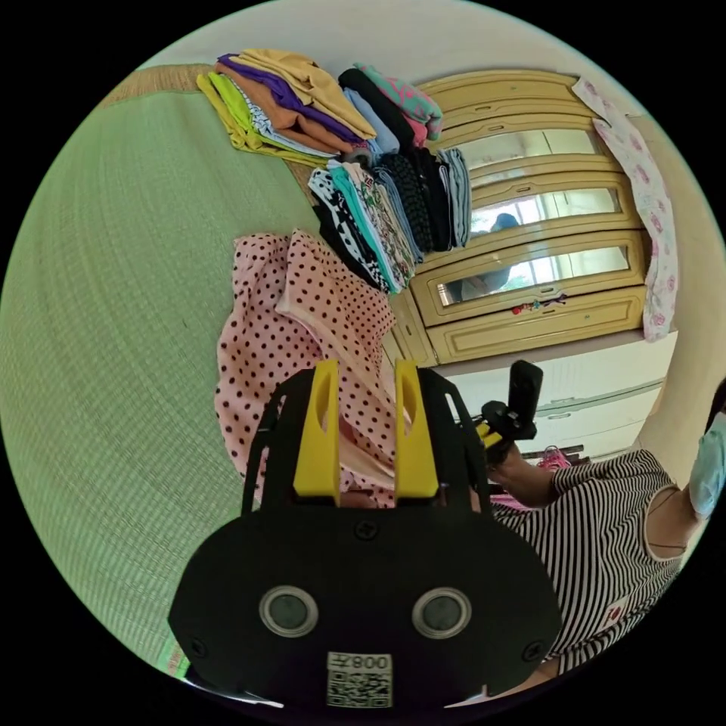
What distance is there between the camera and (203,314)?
0.188 metres

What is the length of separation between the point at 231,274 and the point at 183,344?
0.111 metres

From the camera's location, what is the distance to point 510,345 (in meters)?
1.228

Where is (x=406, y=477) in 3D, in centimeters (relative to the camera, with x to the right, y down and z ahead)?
(1.3, 3.6, 6.5)

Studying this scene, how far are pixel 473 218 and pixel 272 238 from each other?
1.130 metres

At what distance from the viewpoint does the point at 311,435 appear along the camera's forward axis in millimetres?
78

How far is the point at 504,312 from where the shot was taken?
1.122 meters

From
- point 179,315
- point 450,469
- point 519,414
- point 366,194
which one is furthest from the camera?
point 366,194

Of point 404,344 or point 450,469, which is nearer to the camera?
point 450,469

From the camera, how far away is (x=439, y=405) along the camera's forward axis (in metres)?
0.091

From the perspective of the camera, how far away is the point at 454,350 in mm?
1417

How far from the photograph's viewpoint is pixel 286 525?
47 millimetres

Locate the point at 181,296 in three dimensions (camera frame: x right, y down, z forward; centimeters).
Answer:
(-19.4, -7.7, 16.5)

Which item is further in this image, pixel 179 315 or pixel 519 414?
pixel 519 414

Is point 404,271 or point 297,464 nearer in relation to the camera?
point 297,464

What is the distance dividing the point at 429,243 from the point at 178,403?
805 millimetres

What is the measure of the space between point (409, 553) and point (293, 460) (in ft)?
0.161

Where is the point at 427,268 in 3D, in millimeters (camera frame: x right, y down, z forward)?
(361, -597, 1154)

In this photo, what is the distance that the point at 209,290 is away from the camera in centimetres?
19.5

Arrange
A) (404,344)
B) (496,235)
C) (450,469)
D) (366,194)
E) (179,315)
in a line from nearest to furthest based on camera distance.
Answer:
(450,469) → (179,315) → (366,194) → (496,235) → (404,344)

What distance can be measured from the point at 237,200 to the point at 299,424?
14.05 inches

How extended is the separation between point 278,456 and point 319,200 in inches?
20.65

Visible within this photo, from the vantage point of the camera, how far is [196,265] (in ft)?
0.595
